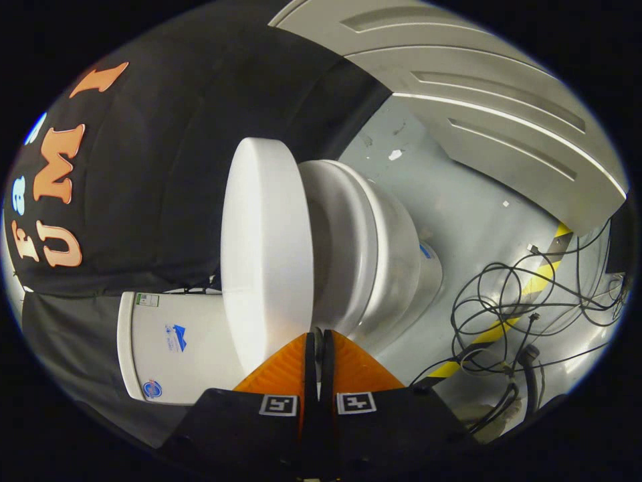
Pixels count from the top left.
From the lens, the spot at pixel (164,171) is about 68.5 cm away.
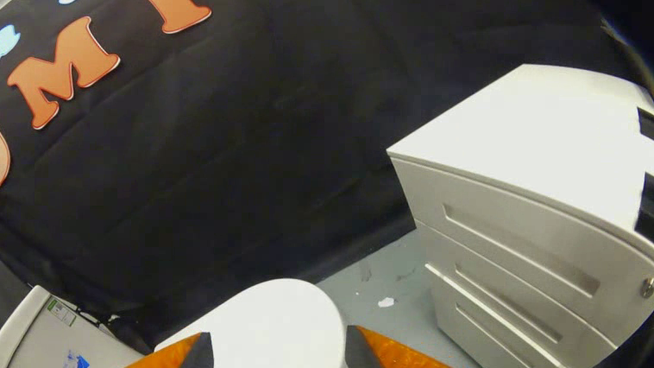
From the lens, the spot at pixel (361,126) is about 107.9 cm away.
